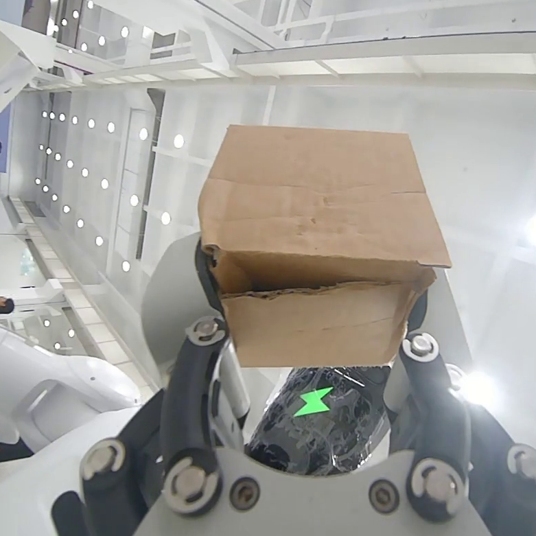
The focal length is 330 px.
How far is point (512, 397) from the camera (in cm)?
491.8
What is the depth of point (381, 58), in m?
5.17
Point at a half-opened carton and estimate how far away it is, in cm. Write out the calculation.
Location: (320, 235)
Endpoints: (203, 246), (445, 246)
Span in pixels = 445 - 203 = 242 px
Physical span ≈ 7.4 cm
Depth = focal length × physical span / span in pixels = 330 × 7.4 / 242 = 10.1 cm
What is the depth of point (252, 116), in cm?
728.9
